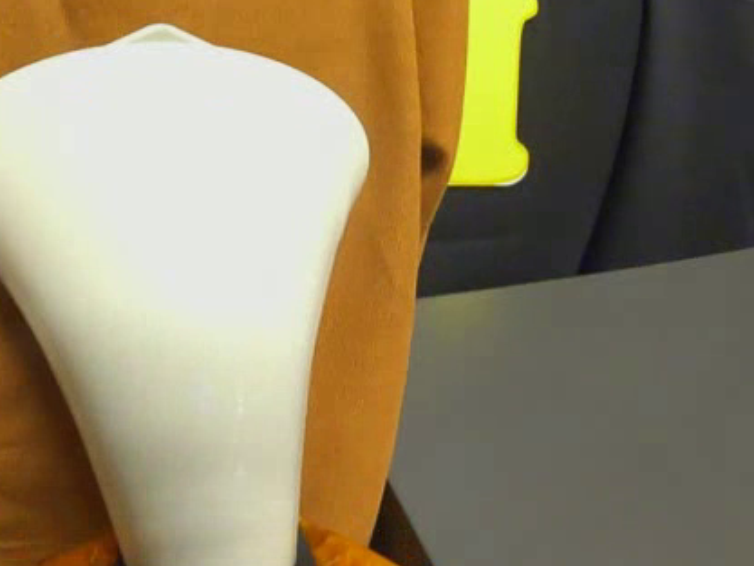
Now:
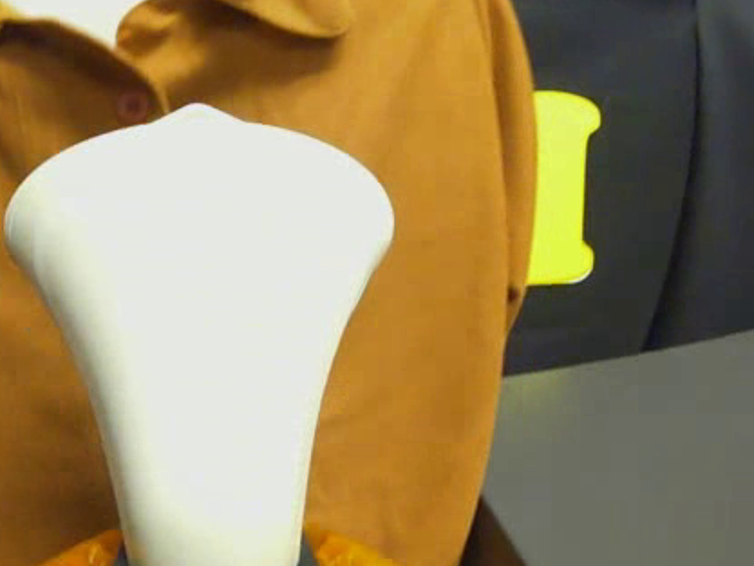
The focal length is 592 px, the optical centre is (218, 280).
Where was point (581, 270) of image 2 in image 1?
[513, 172]
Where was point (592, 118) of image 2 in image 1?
[528, 4]
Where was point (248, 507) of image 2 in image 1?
moved
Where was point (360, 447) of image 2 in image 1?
hidden
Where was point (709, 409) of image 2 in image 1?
[688, 350]
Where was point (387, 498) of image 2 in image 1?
hidden
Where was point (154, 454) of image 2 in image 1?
moved
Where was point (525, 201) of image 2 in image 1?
[438, 13]
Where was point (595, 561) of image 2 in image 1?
out of view
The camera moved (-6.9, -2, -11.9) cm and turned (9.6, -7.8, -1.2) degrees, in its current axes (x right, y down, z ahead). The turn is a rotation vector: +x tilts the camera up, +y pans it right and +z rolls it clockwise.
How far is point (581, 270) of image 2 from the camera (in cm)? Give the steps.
Same point in image 1: (513, 172)
Lens distortion: too large to triangulate
Estimated depth ≈ 84.6 cm
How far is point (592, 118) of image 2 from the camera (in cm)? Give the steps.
Same point in image 1: (528, 4)
Lens distortion: too large to triangulate
Estimated depth ≈ 76.1 cm
